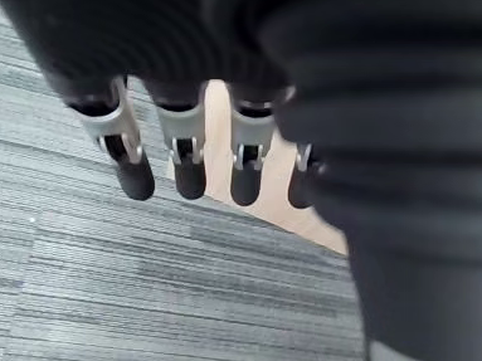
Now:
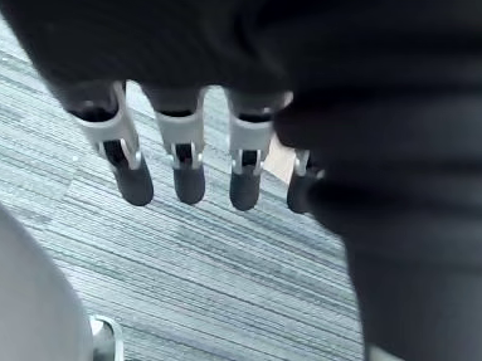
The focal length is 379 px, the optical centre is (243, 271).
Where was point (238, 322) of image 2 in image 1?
[207, 339]
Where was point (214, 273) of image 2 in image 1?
[179, 299]
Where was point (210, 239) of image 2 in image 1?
[170, 268]
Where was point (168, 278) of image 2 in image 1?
[137, 313]
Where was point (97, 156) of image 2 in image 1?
[53, 212]
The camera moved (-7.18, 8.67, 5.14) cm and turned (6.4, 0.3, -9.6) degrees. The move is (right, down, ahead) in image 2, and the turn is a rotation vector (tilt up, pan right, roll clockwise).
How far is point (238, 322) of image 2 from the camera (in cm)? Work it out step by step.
Match in image 1: (207, 339)
Lens distortion: small
With the camera's turn undone = (207, 339) rotated by (-6.4, -0.3, 9.6) degrees = (189, 376)
Shift in y = 376 − 322 = 54 px
Pixels from centre = 376 − 271 = 105 px
Depth = (focal length × move down − pixels from centre × move ahead) / shift = (379 × 8.67 − 105 × 5.14) / 54 = (3285.93 − 539.7) / 54 = 2746.23 / 54 = 50.9 cm
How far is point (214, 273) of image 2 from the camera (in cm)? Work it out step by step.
Match in image 1: (179, 299)
Lens distortion: small
With the camera's turn undone = (179, 299) rotated by (-6.4, -0.3, 9.6) degrees = (169, 330)
Shift in y = 330 − 273 = 57 px
Pixels from centre = 330 − 271 = 59 px
Depth = (focal length × move down − pixels from centre × move ahead) / shift = (379 × 8.67 − 59 × 5.14) / 57 = (3285.93 − 303.26) / 57 = 2982.67 / 57 = 52.3 cm
